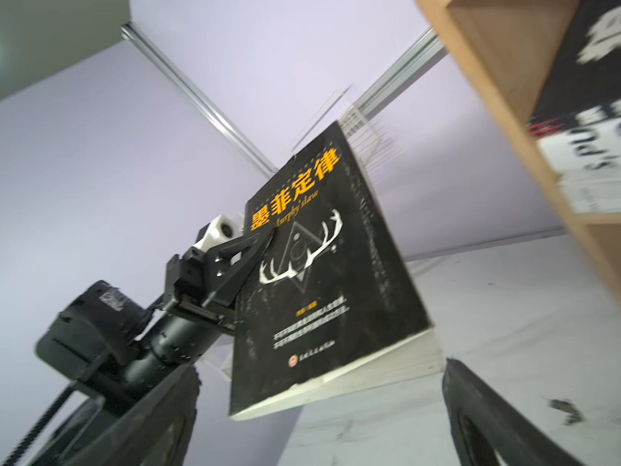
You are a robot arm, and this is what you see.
(1) how much behind the wooden shelf at (513, 101) is the point at (265, 57)
Give it in millimeters. A rough figure will do. Just the number.
Solution: 347
(2) What's the distance from my viewpoint to the orange title at (303, 184)? Give it in millimeters. A rough figure will do. Just the number.
Solution: 240
(3) Camera-to-point at (262, 176) range? Give it in millimeters. A rough figure will do. Just the number.
Solution: 805
(4) Compare the depth of the point at (615, 259) and the point at (470, 32). Which is farther?
Solution: point at (615, 259)
(5) Camera-wise, the point at (311, 183) or the point at (591, 332), which is closer?
Solution: point at (311, 183)
